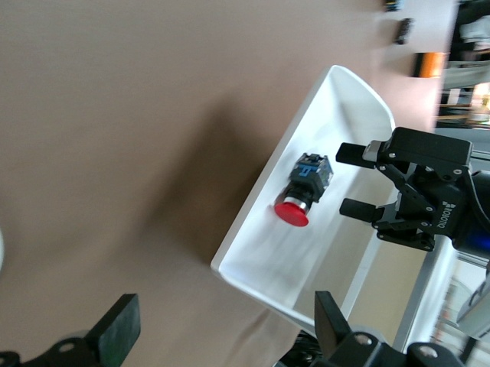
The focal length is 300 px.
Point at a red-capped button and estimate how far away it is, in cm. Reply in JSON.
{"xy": [288, 212], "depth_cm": 30.8}
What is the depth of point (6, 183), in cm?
26.2
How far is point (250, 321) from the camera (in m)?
0.641
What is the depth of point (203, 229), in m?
0.460
